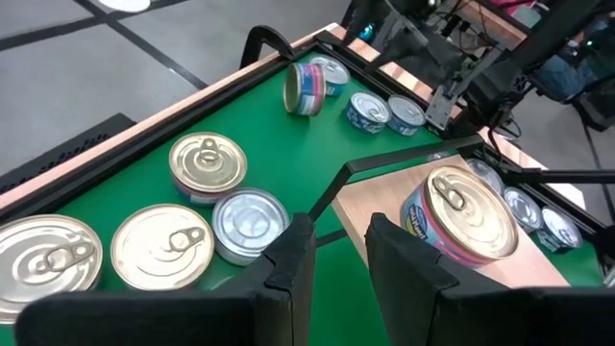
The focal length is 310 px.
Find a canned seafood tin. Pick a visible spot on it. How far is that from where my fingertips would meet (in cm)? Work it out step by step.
Where the fingertips would meet: at (339, 230), depth ≈ 11.0 cm
Canned seafood tin: at (455, 214), depth ≈ 24.0 cm
Ahead = object depth - fingertip depth = 24.0 - 11.0 = 13.0 cm
Right of the fingertips ≈ 10.3 cm
Down from the fingertips ≈ 1.1 cm
Total distance = √(ahead² + right² + down²) = √(13.0² + 10.3² + 1.1²) = 16.6 cm
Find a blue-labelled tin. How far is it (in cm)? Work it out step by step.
Location: (406, 121)
Opposite edges: (390, 109), (422, 125)
Size in pixels = √((422 - 390)² + (125 - 109)²) = 36 px
True size ≈ 7.3 cm
Depth = focal length · true size / size in pixels = 310 · 7.3 / 36 = 62.9 cm
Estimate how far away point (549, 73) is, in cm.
190.9
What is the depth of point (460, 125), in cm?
64.1
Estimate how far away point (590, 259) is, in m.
0.611
